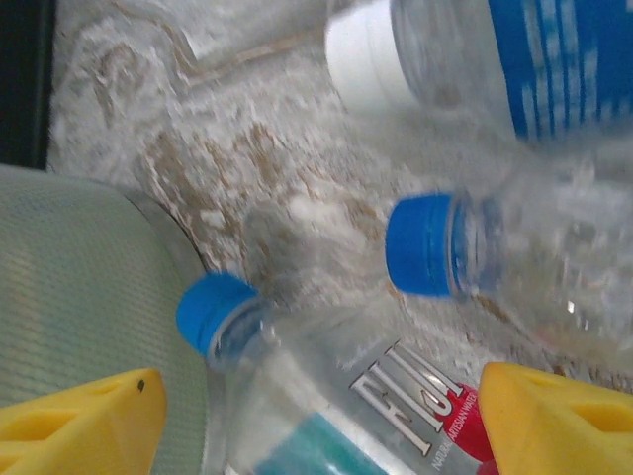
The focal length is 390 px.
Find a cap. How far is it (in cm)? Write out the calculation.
Location: (361, 53)
Endpoints: (329, 72), (396, 54)
Apparent span = √((396 - 329)² + (72 - 54)²) = 69 px
Actual span ≈ 1.9 cm
Distance from the camera = focal length · actual span / apparent span = 390 · 1.9 / 69 = 10.7 cm
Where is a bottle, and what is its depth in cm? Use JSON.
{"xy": [541, 246], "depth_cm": 11.9}
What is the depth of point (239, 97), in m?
0.182
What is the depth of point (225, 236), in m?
0.186
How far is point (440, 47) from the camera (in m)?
0.092
